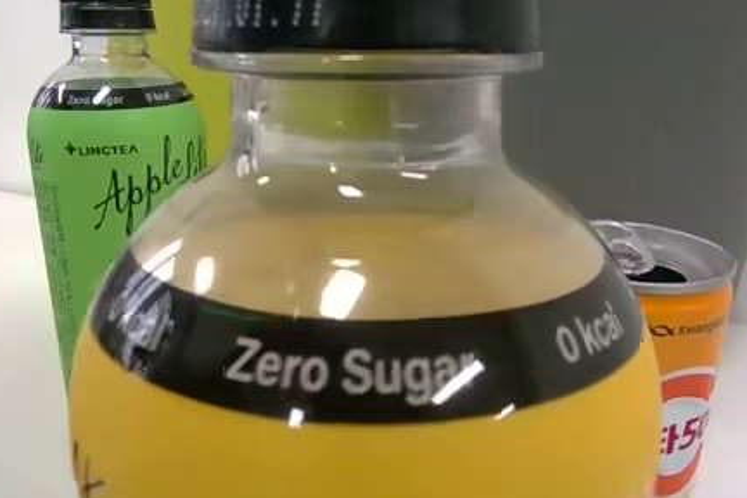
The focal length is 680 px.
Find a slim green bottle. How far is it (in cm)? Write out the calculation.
Location: (111, 134)
Edge pixels: (34, 178), (204, 155)
Span in pixels = sqrt((204 - 34)**2 + (178 - 155)**2) = 172 px
True span ~ 5.9 cm
Depth = focal length * true span / span in pixels = 680 * 5.9 / 172 = 23.3 cm
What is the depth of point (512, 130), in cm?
30.2
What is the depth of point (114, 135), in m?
0.225
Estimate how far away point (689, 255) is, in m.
0.173
